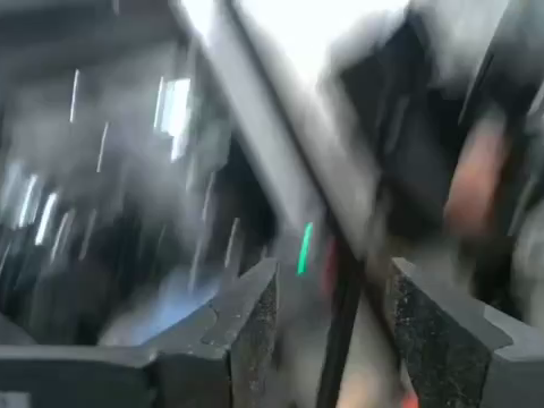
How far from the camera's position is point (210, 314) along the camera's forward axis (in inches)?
2.78

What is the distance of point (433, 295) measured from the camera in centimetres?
7.7

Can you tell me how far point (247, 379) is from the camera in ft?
0.228

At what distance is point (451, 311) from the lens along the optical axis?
6.9cm

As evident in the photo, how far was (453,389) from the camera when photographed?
2.62 inches

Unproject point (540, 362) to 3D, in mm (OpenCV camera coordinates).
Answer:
(36, 21, 46)

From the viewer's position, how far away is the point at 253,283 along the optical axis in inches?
3.39

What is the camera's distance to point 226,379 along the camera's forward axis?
5.7cm

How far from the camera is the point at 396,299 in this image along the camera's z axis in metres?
0.095

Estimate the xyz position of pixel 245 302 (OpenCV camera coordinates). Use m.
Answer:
(-0.005, 0.020, 0.076)

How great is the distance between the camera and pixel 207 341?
0.197 feet

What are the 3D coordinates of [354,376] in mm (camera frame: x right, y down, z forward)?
(98, 205, 426)
